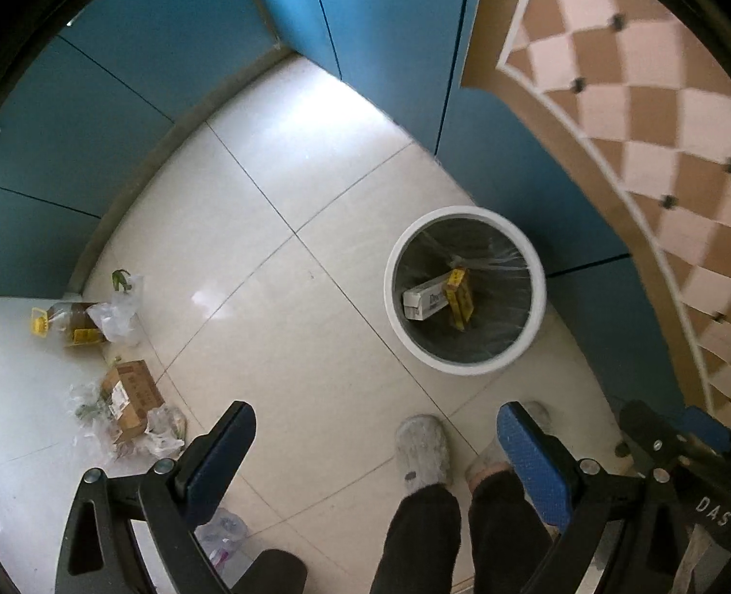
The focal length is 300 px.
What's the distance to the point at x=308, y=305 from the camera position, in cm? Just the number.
68.5
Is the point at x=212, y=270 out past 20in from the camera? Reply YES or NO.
YES.
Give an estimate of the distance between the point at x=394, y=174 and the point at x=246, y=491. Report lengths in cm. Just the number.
97.3
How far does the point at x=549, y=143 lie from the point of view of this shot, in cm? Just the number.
22.5
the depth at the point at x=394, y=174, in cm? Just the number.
66.9
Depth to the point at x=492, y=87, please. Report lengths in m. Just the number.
0.231
